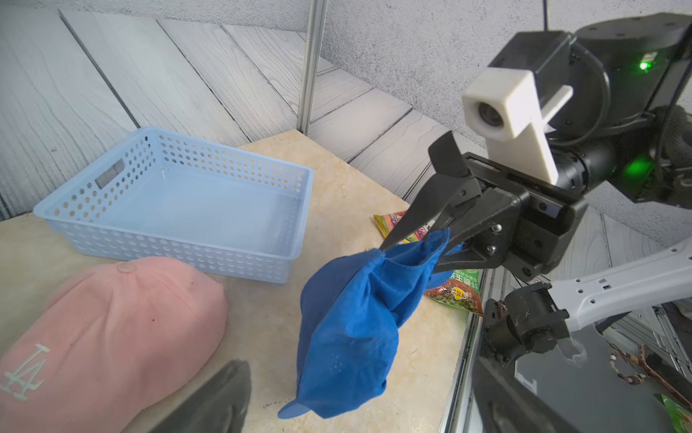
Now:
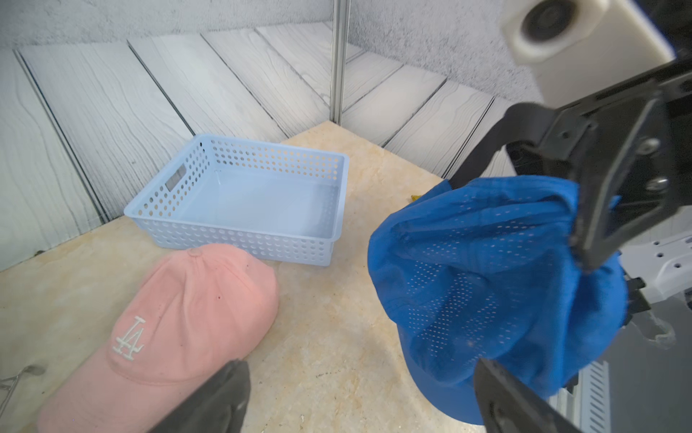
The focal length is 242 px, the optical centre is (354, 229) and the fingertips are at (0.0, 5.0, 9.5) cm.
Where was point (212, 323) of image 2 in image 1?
[141, 349]
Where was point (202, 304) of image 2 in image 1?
[131, 328]
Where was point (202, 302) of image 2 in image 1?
[130, 326]
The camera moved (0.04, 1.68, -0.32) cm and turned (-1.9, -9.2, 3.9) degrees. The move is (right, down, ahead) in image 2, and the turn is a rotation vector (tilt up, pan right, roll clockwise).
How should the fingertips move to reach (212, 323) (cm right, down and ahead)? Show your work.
Same point in image 1: (141, 349)
Lens distortion: small
Without the rotation = (141, 349) rotated by (1.9, 9.2, -3.9) degrees = (211, 338)
Shift in y = 338 - 323 = 15 px
Pixels from centre = 338 - 229 = 109 px
Depth = (focal length * move down - pixels from centre * move ahead) / shift = (242 * 1.68 - 109 * (-0.32)) / 15 = (406.56 - (-34.88)) / 15 = 441.44 / 15 = 29.4 cm
Right of the camera ~ -17.3 cm
Down from the camera ~ 10.6 cm
Offset = (right, down, depth) - fingertips = (-17.3, 10.6, 29.4) - (0.0, 5.0, 9.5) = (-17.3, 5.6, 19.9) cm
Between the fingers? no
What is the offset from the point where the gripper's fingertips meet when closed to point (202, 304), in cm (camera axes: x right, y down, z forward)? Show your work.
Same point in image 1: (131, 328)
Lens distortion: small, but non-square pixels can throw off triangulation
Depth ~ 28.5 cm
Right of the camera ~ -17.9 cm
Down from the camera ~ 8.3 cm
Offset = (right, down, depth) - fingertips = (-17.9, 8.3, 28.5) - (0.0, 5.0, 9.5) = (-17.9, 3.3, 19.0) cm
Between the fingers? no
